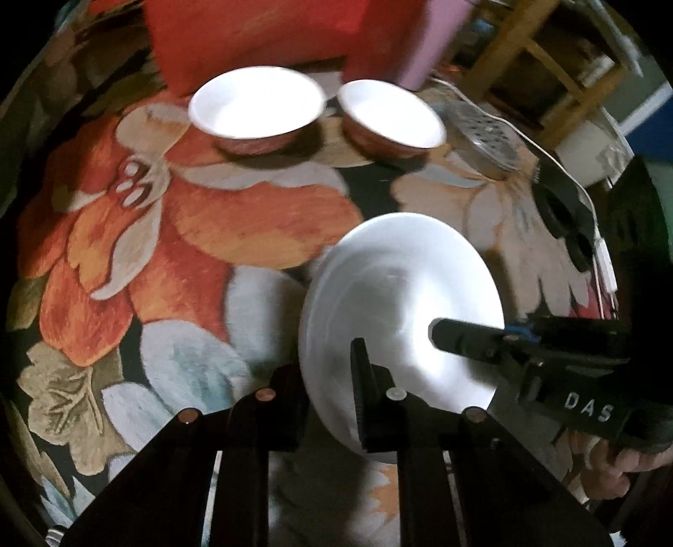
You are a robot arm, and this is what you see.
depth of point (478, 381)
About 11.6 cm

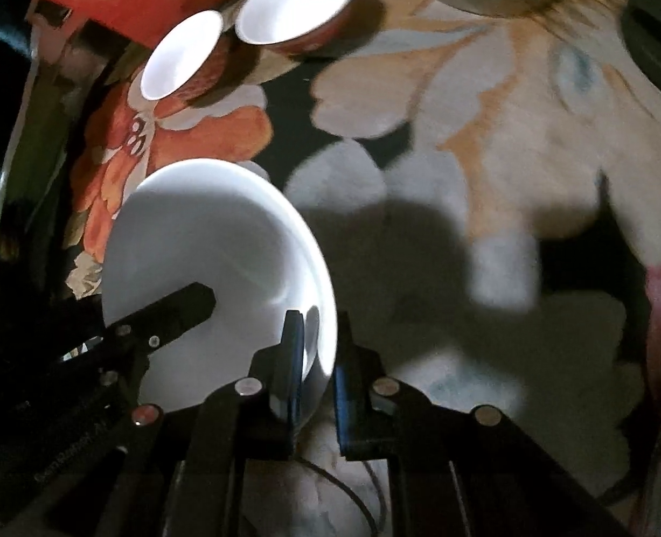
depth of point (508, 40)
About 18.8 cm

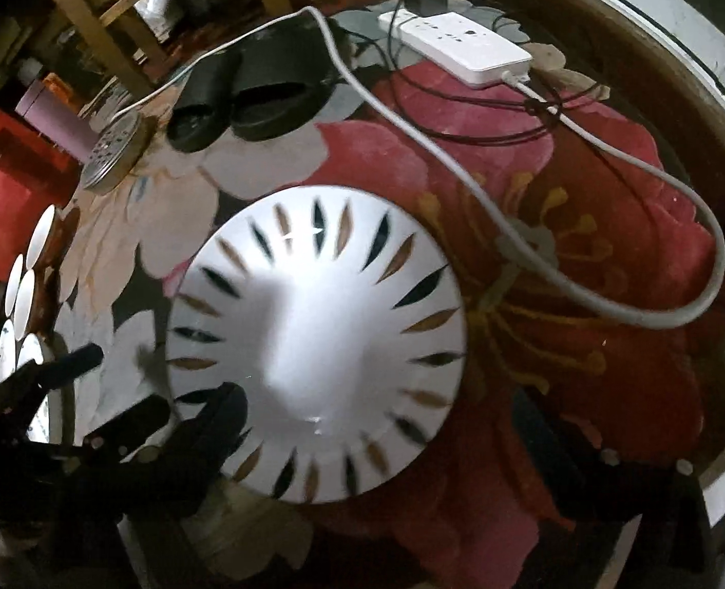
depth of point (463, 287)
About 19.6 cm

